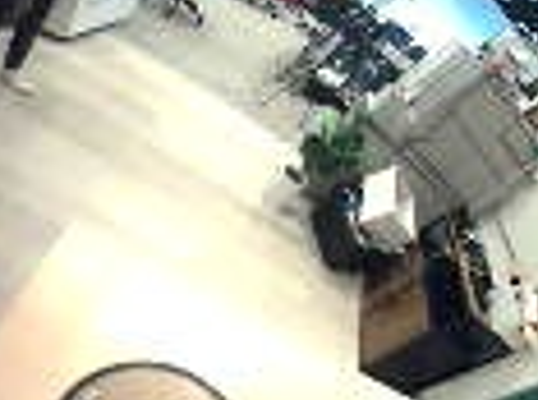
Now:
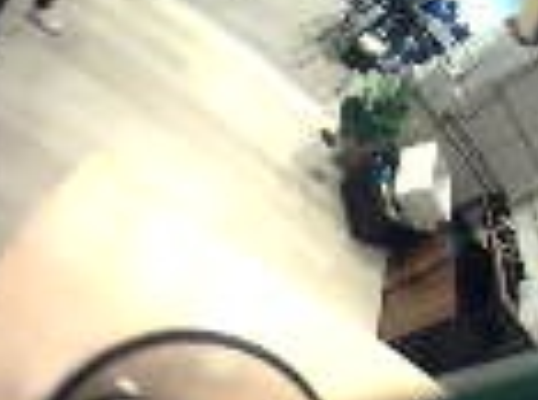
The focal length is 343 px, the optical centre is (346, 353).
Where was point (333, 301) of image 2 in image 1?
[311, 331]
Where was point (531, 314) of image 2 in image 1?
[502, 320]
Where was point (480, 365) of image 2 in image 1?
[459, 376]
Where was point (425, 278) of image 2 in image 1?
[398, 297]
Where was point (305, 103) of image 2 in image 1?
[270, 141]
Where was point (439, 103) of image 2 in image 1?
[394, 128]
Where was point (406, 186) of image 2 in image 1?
[372, 212]
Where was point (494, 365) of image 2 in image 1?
[475, 376]
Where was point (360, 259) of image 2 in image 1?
[335, 288]
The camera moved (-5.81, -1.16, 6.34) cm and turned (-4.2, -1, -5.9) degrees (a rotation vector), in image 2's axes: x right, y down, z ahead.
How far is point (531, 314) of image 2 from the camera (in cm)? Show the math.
Same point in image 1: (502, 320)
Lens distortion: too large to triangulate
Depth ≈ 140.5 cm
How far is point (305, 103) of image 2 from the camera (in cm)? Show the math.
Same point in image 1: (270, 141)
Lens distortion: too large to triangulate
Depth ≈ 198.4 cm
